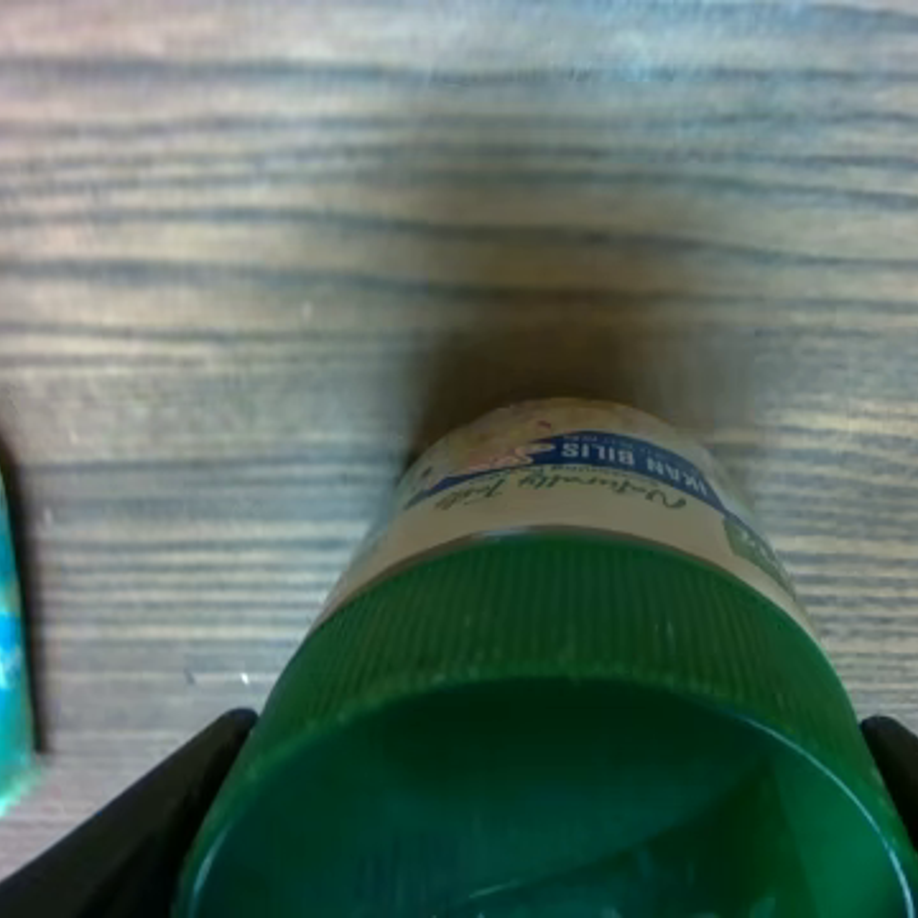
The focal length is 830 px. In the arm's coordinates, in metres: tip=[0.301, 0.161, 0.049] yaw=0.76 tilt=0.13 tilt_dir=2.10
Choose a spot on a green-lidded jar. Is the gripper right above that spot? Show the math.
Green-lidded jar: pixel (554, 743)
Where the gripper would land: (576, 554)
Error right in the picture ≈ -0.002 m
Error up in the picture ≈ 0.023 m (as if seen from straight overhead; perspective puts the point's pixel below the landing spot)
Picture right, in the arm's axes = (cos(yaw), sin(yaw)) = (cos(0.76), sin(0.76)) = (0.725, 0.689)
Picture up, in the arm's axes = (-sin(yaw), cos(yaw)) = (-0.689, 0.725)
Move = error right × picture right + error up × picture up = -0.002 × (0.725, 0.689) + 0.023 × (-0.689, 0.725) = (-0.017, 0.015) m
Target = tip + move = (0.301, 0.161) + (-0.017, 0.015) = (0.284, 0.176) m
Distance to move = √((-0.017)² + 0.015²) = 0.023 m
Lined up (within 0.02 m)? 0.023 ≥ 0.02, so no
